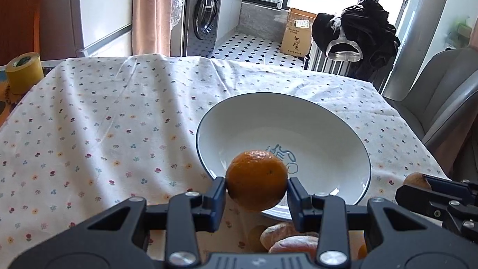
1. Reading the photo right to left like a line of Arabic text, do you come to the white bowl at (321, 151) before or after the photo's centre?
Before
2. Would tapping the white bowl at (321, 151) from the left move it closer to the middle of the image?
No
